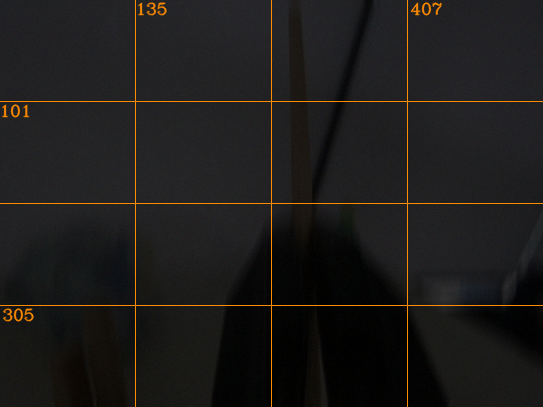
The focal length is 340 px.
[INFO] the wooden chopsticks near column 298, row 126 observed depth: 0.100 meters
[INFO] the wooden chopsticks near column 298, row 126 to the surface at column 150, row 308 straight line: 0.362 meters
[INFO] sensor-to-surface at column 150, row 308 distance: 0.394 meters
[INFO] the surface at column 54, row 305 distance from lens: 0.338 meters
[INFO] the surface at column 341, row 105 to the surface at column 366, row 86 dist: 0.086 meters
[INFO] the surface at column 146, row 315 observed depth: 0.382 meters
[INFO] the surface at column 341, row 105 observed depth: 0.807 meters
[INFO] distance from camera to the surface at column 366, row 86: 0.824 meters
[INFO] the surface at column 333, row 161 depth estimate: 0.865 meters
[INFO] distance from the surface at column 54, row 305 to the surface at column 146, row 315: 0.093 meters
